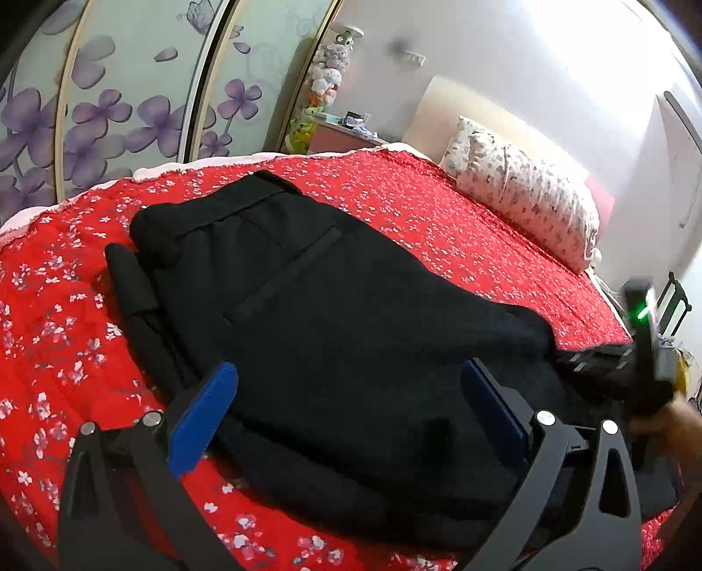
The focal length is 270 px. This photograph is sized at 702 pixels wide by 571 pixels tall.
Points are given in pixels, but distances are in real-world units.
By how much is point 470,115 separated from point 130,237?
1742 millimetres

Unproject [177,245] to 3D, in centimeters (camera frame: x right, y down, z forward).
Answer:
(-10.0, -2.4, 13.3)

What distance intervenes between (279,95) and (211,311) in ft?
6.32

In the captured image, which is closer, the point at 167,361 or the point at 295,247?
the point at 167,361

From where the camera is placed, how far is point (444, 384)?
140mm

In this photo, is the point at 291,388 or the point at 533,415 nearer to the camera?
the point at 533,415

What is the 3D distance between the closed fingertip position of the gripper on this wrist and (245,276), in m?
0.07

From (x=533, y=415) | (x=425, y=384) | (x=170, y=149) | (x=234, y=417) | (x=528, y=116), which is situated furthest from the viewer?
(x=528, y=116)

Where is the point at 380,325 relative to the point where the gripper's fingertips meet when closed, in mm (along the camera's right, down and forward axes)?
(18, -12, 30)

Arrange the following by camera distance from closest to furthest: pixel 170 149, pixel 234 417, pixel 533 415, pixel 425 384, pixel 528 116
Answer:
pixel 533 415, pixel 234 417, pixel 425 384, pixel 170 149, pixel 528 116

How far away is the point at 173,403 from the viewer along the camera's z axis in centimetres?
6.8

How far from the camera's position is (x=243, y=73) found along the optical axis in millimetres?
1080

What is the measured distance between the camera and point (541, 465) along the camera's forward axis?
0.142 ft

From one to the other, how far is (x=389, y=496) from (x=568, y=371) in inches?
10.41

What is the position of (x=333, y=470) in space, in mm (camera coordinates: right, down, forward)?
(-7, 75, 92)

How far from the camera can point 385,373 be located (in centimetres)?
13.5

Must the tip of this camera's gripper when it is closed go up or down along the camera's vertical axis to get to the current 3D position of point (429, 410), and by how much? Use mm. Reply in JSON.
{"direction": "down", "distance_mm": 28}

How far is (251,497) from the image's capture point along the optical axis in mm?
73

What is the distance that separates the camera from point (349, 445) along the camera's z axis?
9.8 cm

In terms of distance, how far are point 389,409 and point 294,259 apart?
4.24 inches

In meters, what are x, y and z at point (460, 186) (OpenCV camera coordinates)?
(0.433, -0.397, 0.948)

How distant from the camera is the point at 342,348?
137 millimetres

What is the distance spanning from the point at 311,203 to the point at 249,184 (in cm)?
5.9

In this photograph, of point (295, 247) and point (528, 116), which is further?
point (528, 116)

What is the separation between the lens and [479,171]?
0.88 meters

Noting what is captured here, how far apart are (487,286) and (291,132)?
5.722 ft

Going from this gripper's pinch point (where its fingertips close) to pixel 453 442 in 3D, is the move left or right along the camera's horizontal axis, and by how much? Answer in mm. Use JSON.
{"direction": "right", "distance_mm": 52}
